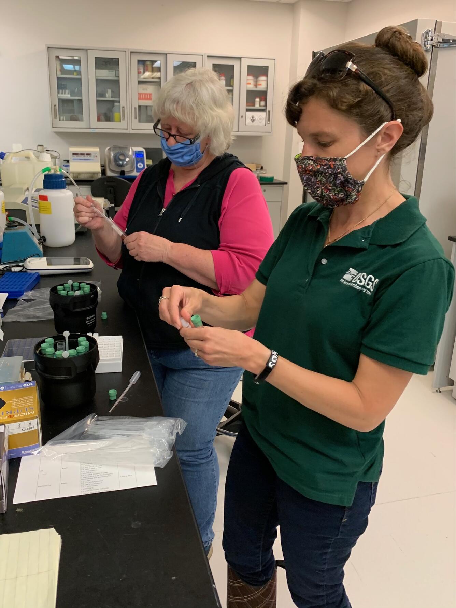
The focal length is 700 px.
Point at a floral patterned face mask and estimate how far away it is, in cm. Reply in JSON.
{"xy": [333, 177], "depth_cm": 113.9}
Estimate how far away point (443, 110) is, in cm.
271.9
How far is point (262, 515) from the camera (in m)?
1.344
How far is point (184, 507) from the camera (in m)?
1.008
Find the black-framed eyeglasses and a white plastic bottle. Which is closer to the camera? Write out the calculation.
Black-framed eyeglasses: pixel (341, 69), depth ~ 110.0 cm
White plastic bottle: pixel (56, 211), depth ~ 217.3 cm
Comparison: 110.0 < 217.3
Answer: black-framed eyeglasses
